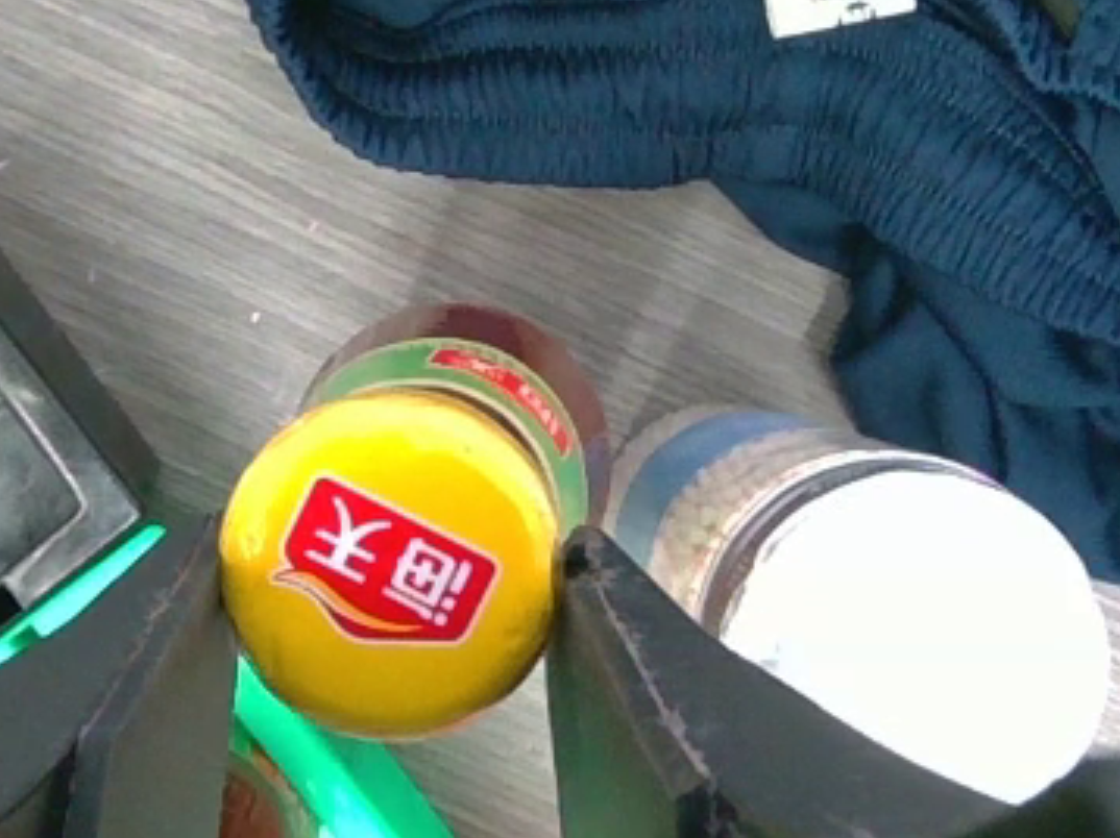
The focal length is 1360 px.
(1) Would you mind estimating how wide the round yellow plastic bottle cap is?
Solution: 3.1 cm
